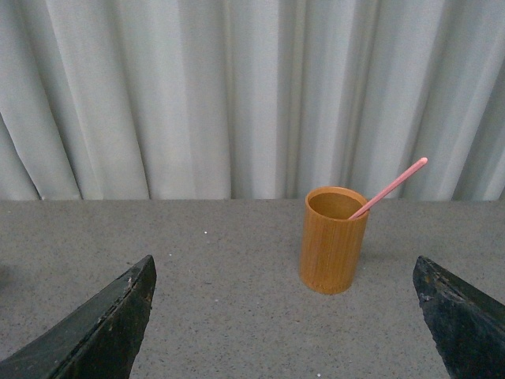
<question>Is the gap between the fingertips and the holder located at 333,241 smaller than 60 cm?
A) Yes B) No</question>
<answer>A</answer>
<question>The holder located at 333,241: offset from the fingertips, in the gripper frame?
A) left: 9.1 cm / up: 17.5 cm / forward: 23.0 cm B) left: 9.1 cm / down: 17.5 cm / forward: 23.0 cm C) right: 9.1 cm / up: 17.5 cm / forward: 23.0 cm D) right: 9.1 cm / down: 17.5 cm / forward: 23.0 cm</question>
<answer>D</answer>
